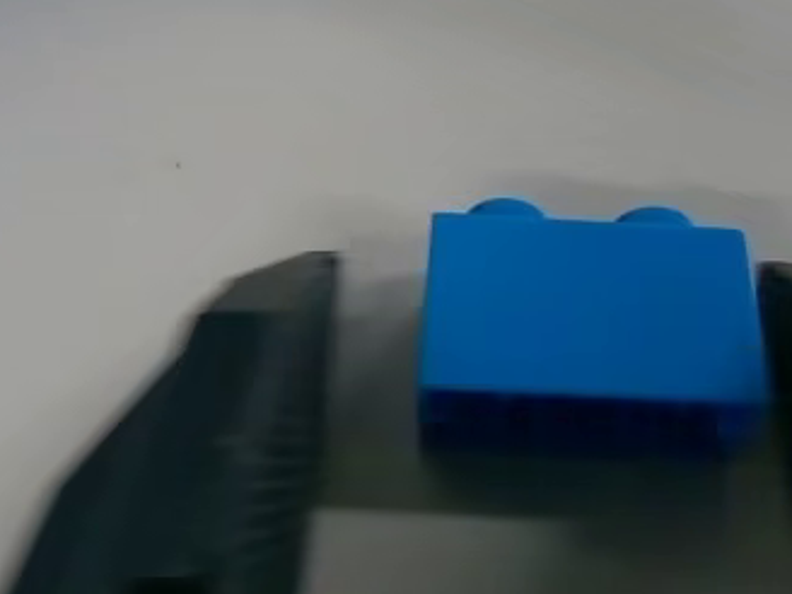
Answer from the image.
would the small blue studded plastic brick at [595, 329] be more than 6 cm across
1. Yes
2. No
2. No
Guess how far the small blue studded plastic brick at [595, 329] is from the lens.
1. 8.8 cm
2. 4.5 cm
1. 8.8 cm
